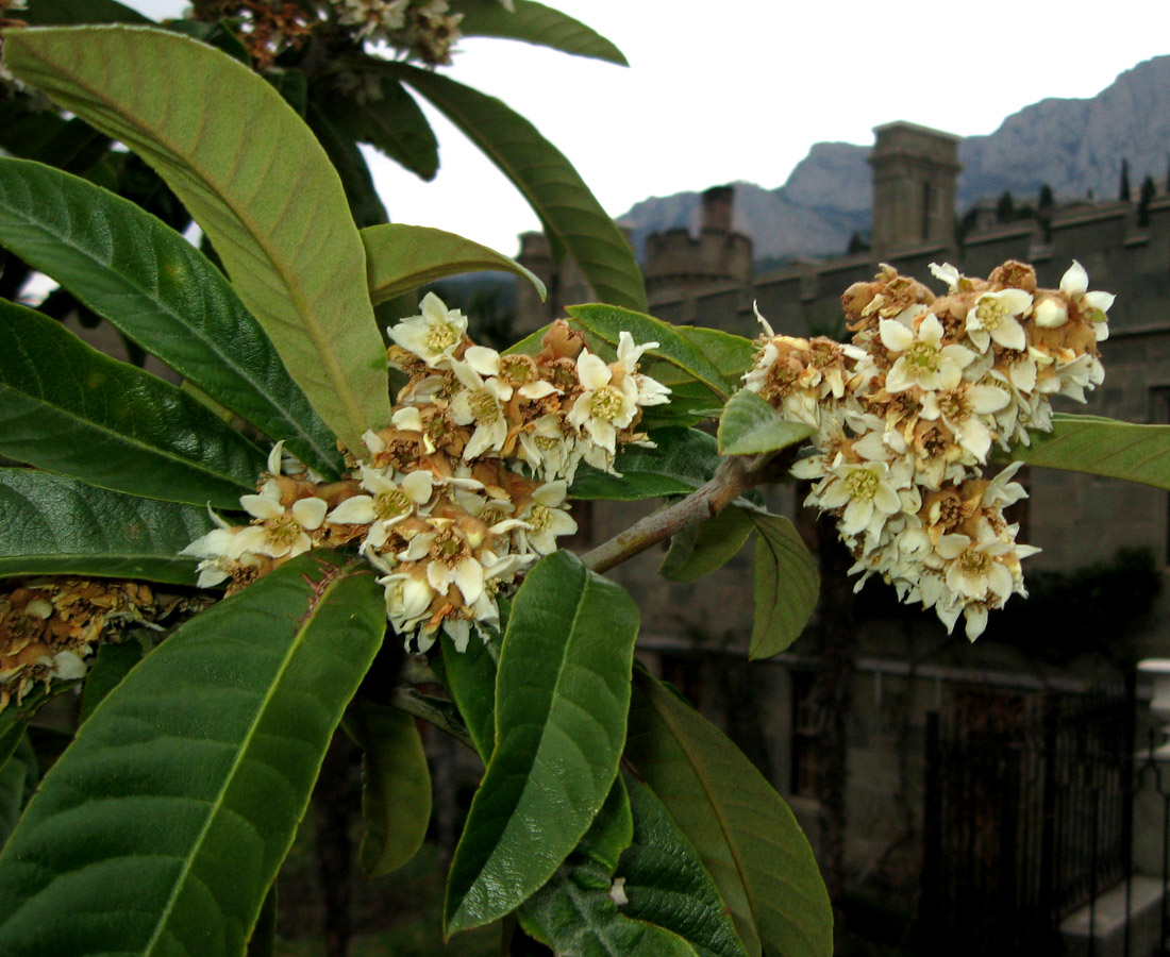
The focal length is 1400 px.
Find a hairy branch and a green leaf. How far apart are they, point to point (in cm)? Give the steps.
Hairy branch: pixel (682, 511), depth ≈ 30.0 cm
Green leaf: pixel (547, 737), depth ≈ 25.7 cm
Offset across the image ≈ 4.9 cm
Depth offset = 30.0 − 25.7 = 4.3 cm
Straight-line distance = √(offset across the image² + depth offset²) = √(4.9² + 4.3²) = 6.5 cm
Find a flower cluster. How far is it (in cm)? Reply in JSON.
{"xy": [451, 473], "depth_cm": 28.3}
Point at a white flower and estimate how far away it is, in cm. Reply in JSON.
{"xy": [383, 503], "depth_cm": 28.3}
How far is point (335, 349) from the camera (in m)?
0.293
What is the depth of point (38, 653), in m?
0.302
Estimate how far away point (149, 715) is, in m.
0.246
